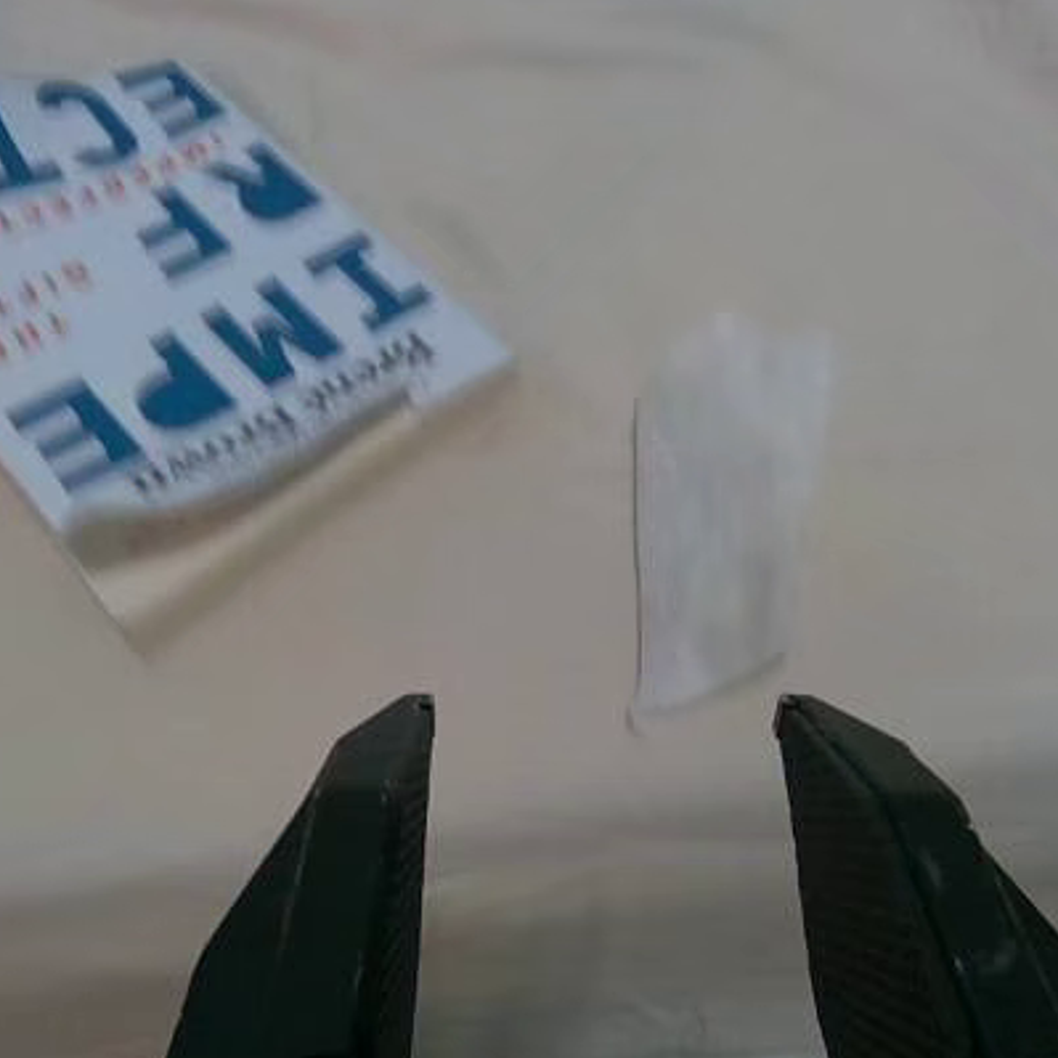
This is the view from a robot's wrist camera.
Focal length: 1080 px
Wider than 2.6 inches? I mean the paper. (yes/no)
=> No
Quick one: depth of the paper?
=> 12.0 inches
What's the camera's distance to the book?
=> 12.9 inches
